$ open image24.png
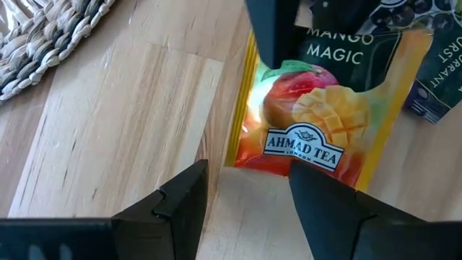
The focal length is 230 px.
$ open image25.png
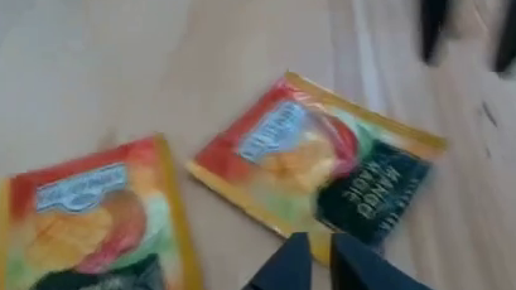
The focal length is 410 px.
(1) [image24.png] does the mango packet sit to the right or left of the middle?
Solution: right
